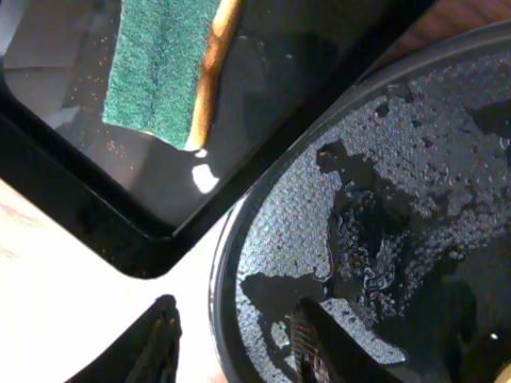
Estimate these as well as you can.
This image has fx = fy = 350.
Project the fingertip-to-sponge located at (158, 73) vector onto the approach axis: how long is it?
=> Something like 11.0 cm.
In the robot's wrist image, does the tool tip move up or down to aim at the sponge located at (158, 73)?
=> Up, in the image.
Is the fingertip distance to the rectangular tray located at (51, 160) shorter than 28 cm? Return a boolean.
=> true
How far to the side of the end effector does the sponge located at (158, 73) lie?
=> For the sponge located at (158, 73): 3.8 cm to the left.
